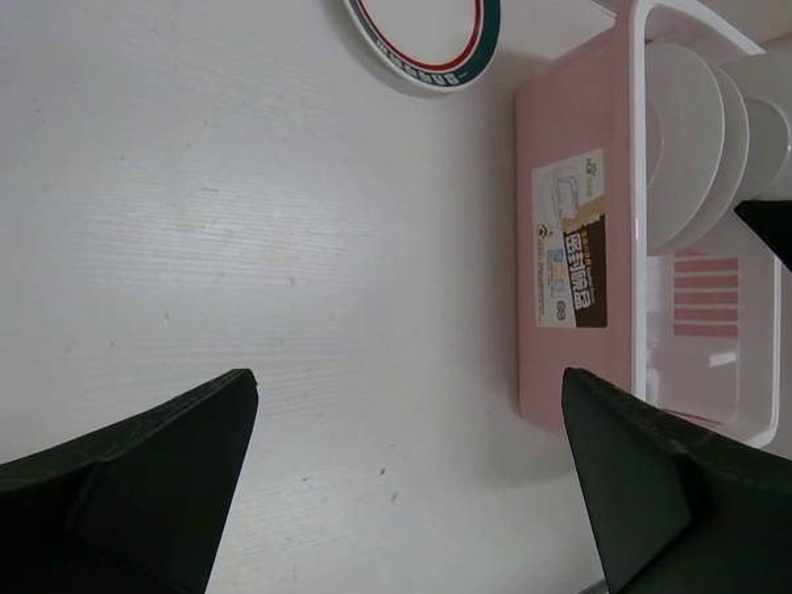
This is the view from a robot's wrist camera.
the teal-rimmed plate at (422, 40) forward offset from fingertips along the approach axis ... 38.1 cm.
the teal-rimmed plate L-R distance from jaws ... Right 0.4 cm.
